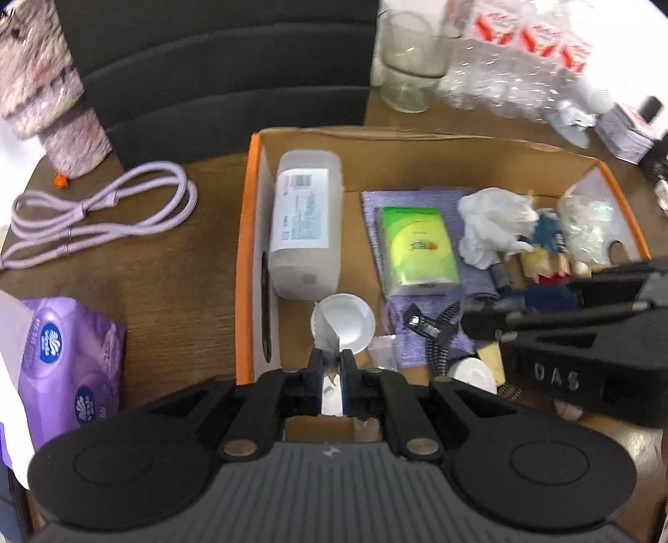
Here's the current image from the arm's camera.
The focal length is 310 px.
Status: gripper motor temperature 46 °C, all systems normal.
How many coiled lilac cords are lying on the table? There is one coiled lilac cord on the table.
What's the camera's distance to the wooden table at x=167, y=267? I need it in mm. 229
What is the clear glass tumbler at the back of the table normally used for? Holding drinks
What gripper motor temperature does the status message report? 46 °C
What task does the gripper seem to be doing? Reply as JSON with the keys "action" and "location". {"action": "picking up or placing a small white item", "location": "open cardboard box"}
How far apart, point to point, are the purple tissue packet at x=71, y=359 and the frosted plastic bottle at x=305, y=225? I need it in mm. 168
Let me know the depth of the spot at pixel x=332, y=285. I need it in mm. 197
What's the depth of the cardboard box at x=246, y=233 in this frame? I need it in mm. 159
